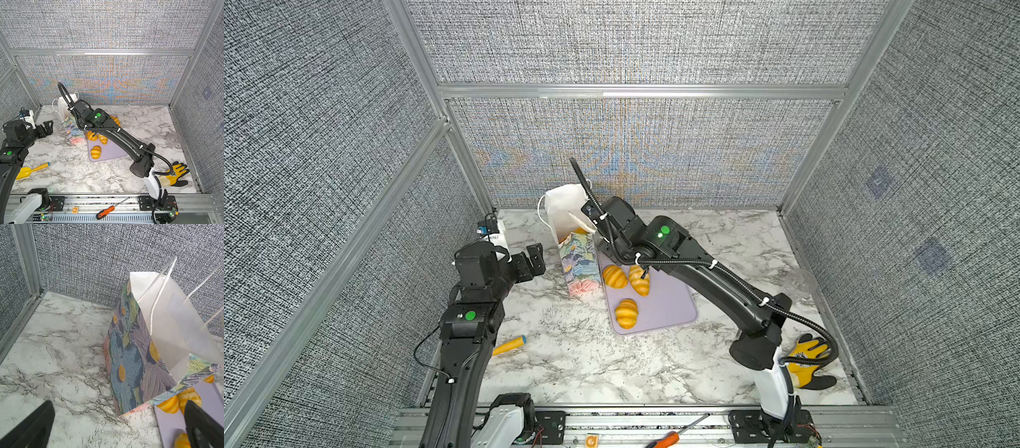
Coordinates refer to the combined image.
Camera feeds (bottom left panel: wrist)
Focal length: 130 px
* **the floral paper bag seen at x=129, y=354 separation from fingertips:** 7.0 inches
